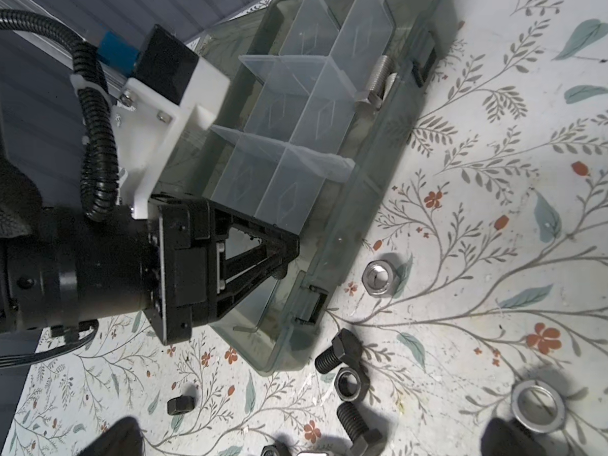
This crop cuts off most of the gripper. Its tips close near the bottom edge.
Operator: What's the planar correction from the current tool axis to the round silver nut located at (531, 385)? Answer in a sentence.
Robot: To line the gripper up with the round silver nut located at (531, 385) in its own frame, it should move 11.4 cm right and 5.3 cm down.
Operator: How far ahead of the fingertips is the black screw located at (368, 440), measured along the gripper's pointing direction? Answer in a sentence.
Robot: The approach-axis offset between the TCP and the black screw located at (368, 440) is 7.2 cm.
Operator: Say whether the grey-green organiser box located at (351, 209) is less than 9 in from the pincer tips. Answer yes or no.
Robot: yes
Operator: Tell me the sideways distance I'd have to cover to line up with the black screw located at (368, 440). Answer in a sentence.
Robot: I need to move sideways to line up with the black screw located at (368, 440), and the move is 3.6 cm right.
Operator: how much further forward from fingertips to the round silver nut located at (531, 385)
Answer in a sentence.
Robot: The gripper's remaining advance to be level with the round silver nut located at (531, 385) is 6.3 cm.
